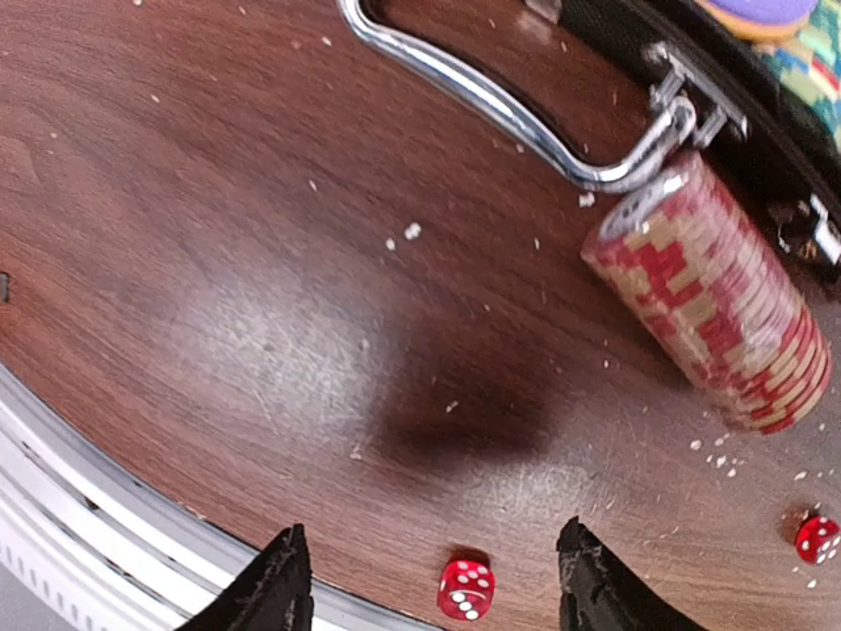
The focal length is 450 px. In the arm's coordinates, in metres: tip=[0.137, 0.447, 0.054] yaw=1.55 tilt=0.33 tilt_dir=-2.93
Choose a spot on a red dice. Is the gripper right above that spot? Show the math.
Red dice: at (468, 584)
Going straight down, the gripper lands at: (443, 476)
Error right in the picture ≈ 0.008 m
Error up in the picture ≈ -0.035 m
Picture right, in the arm's axes = (cos(yaw), sin(yaw)) = (cos(1.55), sin(1.55)) = (0.021, 1.000)
Picture up, in the arm's axes = (-sin(yaw), cos(yaw)) = (-1.000, 0.021)
Move = error right × picture right + error up × picture up = 0.008 × (0.021, 1.000) + (-0.035) × (-1.000, 0.021) = (0.035, 0.007) m
Goal = tip + move = (0.137, 0.447) + (0.035, 0.007) = (0.172, 0.454) m
Length of the move = √(0.035² + 0.007²) = 0.036 m
Lined up (within 0.02 m)? 0.036 ≥ 0.02, so no
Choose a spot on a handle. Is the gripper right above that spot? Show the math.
Handle: at (460, 79)
Going straight down, the gripper lands at: (443, 476)
Error right in the picture ≈ 0.008 m
Error up in the picture ≈ 0.115 m
Picture right, in the arm's axes = (cos(yaw), sin(yaw)) = (cos(1.55), sin(1.55)) = (0.021, 1.000)
Picture up, in the arm's axes = (-sin(yaw), cos(yaw)) = (-1.000, 0.021)
Move = error right × picture right + error up × picture up = 0.008 × (0.021, 1.000) + 0.115 × (-1.000, 0.021) = (-0.115, 0.010) m
Goal = tip + move = (0.137, 0.447) + (-0.115, 0.010) = (0.022, 0.457) m
Length of the move = √((-0.115)² + 0.010²) = 0.115 m
Lined up (within 0.02 m)? 0.115 ≥ 0.02, so no
